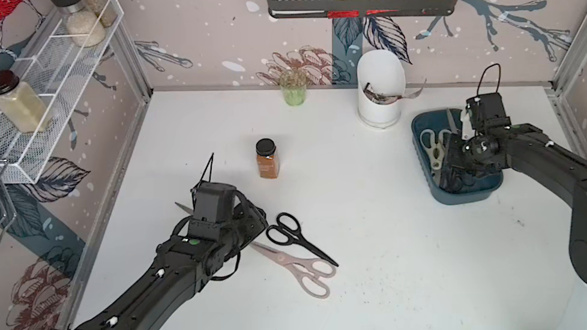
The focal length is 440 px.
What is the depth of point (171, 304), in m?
0.55
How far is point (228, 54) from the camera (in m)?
1.20
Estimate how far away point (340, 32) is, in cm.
116.4
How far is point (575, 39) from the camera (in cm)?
114.7
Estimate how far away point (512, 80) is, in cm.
128.0
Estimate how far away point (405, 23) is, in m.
1.15
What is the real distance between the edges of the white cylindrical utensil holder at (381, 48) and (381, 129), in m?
0.21
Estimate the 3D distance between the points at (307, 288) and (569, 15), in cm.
93.6
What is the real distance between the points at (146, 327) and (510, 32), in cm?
108.2
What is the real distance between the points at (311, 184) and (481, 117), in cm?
41.7
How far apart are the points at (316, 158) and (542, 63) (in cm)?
70.3
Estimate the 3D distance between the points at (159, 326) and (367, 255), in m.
0.48
